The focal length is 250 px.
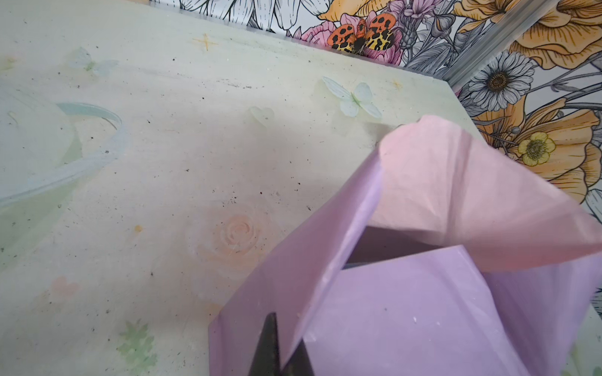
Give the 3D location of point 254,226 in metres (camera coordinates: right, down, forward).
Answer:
(-0.049, 0.037, 0.254)

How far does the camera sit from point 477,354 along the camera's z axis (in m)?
0.126

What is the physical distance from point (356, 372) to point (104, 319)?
179 millimetres

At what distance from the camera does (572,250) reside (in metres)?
0.124

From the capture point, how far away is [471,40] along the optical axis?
62.1 cm

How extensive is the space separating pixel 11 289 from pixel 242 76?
30.9cm

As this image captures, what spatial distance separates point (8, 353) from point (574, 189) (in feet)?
2.626

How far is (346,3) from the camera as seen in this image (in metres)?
0.460

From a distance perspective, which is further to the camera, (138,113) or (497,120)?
(497,120)

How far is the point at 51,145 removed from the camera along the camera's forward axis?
20.5 cm

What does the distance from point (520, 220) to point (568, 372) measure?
383 mm

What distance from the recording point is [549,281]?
5.12 inches

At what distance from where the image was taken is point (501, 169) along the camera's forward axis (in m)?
0.126

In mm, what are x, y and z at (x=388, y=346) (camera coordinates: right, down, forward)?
(36, 63, 110)

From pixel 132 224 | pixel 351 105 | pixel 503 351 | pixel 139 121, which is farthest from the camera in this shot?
pixel 351 105

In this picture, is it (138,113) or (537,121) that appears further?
(537,121)

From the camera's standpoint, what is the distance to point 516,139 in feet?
1.963

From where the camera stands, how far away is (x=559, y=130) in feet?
1.766

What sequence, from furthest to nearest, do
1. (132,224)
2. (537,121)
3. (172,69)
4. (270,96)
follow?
(537,121) > (270,96) > (172,69) > (132,224)

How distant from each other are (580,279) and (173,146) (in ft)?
0.991

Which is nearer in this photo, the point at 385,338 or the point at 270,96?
the point at 385,338

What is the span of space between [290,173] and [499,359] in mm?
228

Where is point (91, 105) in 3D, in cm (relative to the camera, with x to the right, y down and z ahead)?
(-21.2, -7.7, 23.6)
